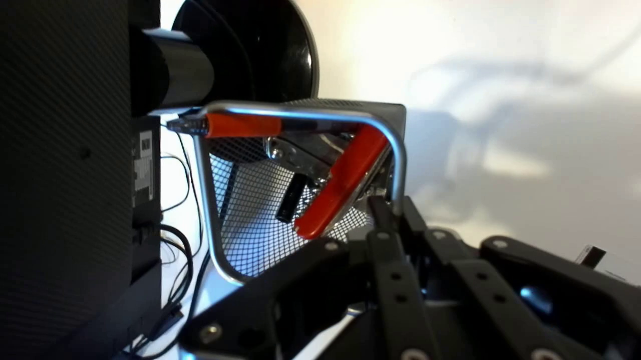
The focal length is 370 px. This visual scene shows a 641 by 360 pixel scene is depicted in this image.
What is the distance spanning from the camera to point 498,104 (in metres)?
0.35

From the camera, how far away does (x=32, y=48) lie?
19.3 centimetres

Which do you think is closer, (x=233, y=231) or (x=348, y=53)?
(x=348, y=53)

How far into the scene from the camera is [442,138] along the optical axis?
37.8 cm

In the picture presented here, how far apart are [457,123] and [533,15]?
112 millimetres

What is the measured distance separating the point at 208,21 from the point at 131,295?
296mm

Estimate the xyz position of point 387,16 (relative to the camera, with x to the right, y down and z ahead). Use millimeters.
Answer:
(65, -164, 365)

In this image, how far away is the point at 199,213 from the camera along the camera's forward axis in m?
0.50

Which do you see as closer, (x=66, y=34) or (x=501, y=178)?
(x=66, y=34)

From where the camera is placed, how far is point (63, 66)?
212mm

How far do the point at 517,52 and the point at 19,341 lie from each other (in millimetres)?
443

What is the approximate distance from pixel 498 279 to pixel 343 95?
0.33 meters

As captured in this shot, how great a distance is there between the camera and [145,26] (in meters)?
0.29

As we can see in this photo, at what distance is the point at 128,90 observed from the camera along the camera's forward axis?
0.27 m

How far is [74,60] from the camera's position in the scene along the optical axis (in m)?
0.22

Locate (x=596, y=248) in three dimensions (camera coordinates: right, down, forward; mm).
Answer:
(267, 65, 359)

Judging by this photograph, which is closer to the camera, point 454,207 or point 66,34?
point 66,34
